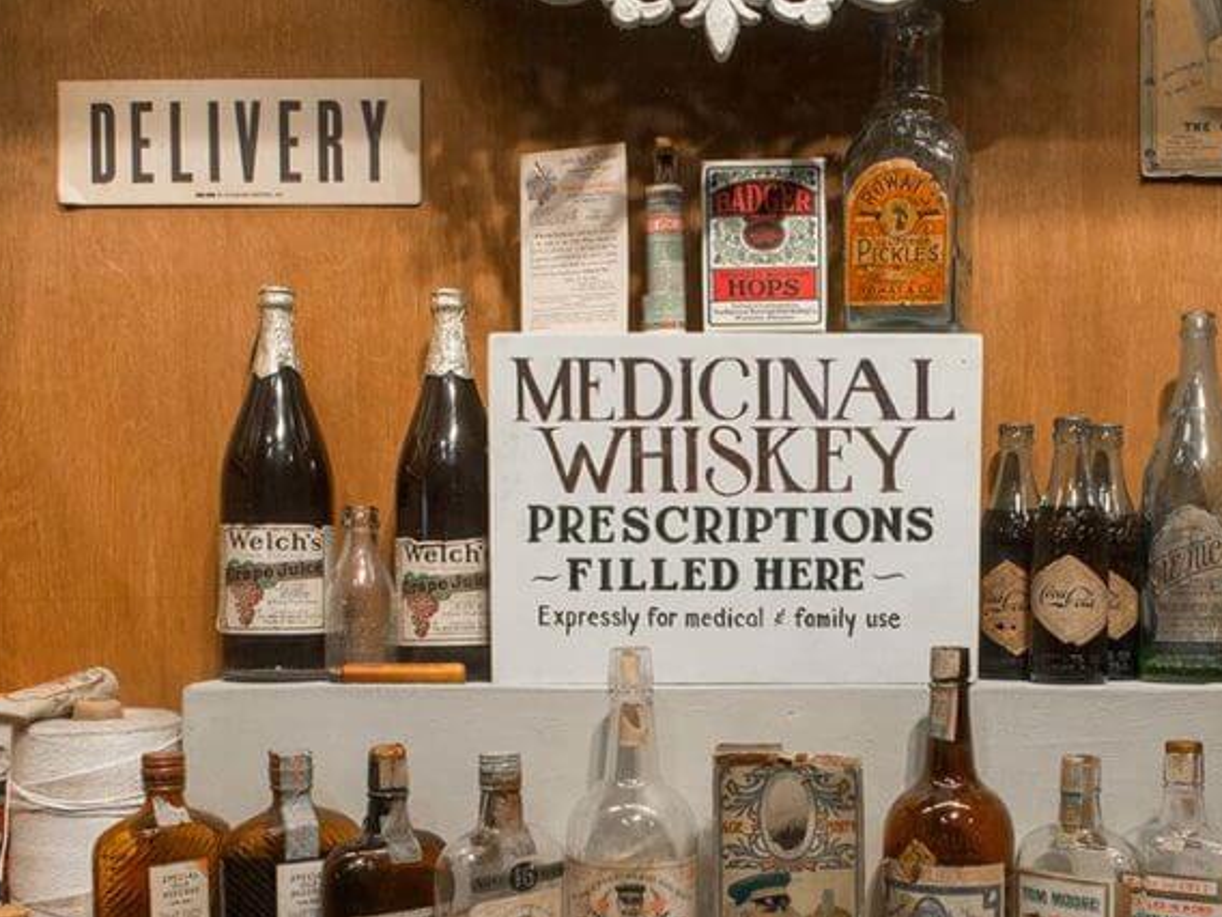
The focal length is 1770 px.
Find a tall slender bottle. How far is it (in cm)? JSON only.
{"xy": [949, 898], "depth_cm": 119.8}
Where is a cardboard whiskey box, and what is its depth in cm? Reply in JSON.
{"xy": [788, 909], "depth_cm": 120.3}
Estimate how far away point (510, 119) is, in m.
1.40
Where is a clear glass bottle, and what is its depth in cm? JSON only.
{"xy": [633, 894], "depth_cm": 119.8}
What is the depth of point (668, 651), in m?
1.31
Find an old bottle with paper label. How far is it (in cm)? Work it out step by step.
Pixel: (272, 513)
Edge pixels: (267, 676), (276, 289)
Span in the image = √((276 - 267)² + (676 - 289)²) = 387 px
True span ≈ 29.1 cm
Distance = focal length × true span / span in the image = 1770 × 29.1 / 387 = 133.1 cm
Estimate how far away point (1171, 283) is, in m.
1.41
